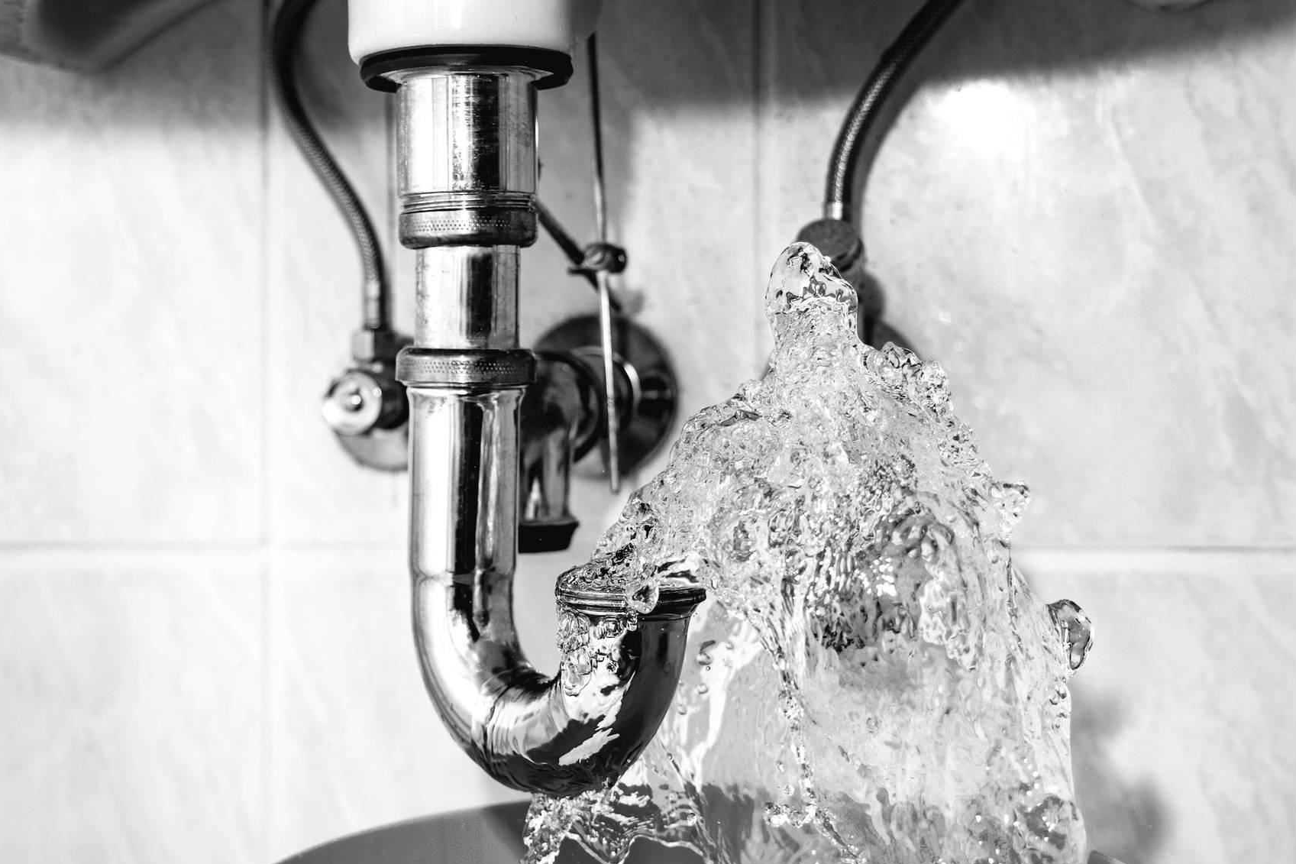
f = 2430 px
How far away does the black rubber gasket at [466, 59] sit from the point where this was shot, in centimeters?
74.6 centimeters, roughly.
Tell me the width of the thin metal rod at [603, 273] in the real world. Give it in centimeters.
Best guess: 0.4 centimeters.
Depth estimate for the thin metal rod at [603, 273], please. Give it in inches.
It's 34.8 inches away.
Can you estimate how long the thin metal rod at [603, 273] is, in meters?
It's about 0.166 meters long.
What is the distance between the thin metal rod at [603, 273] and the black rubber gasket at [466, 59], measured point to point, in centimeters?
About 15.3 centimeters apart.
